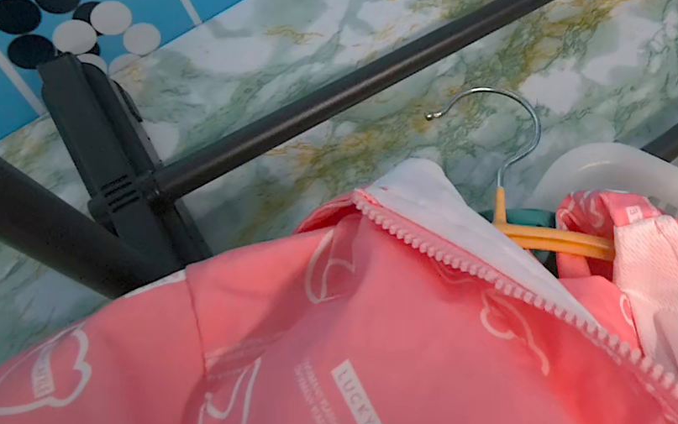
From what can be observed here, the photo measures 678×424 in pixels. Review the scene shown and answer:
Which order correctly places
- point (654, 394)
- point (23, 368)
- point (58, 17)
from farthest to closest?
point (58, 17), point (23, 368), point (654, 394)

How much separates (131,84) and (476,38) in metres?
0.25

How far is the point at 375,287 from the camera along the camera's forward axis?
0.601 ft

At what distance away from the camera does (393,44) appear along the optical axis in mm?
460

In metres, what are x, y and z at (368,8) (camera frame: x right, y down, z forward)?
(0.027, -0.153, 0.480)

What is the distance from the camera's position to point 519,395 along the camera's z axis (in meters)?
0.15

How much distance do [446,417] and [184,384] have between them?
8.9 cm

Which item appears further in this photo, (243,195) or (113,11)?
(113,11)

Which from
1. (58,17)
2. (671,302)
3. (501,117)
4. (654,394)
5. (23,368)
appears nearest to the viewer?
(654,394)

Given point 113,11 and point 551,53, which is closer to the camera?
point 551,53

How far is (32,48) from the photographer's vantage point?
48.4 centimetres

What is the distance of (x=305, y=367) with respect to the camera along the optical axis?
17.5 centimetres

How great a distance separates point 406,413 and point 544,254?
108mm

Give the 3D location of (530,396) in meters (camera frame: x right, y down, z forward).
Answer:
(0.051, 0.048, 0.147)

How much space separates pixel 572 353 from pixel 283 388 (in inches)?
3.29

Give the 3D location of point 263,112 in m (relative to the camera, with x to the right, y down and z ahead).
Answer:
(-0.047, -0.067, 0.453)

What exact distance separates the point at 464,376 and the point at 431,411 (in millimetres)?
13

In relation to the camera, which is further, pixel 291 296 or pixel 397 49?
pixel 397 49

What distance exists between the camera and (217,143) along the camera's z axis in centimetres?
41.8

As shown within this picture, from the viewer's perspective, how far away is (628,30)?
423 millimetres

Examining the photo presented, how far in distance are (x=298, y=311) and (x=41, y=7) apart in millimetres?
349

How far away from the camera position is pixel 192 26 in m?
0.53

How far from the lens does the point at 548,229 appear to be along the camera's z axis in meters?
0.23
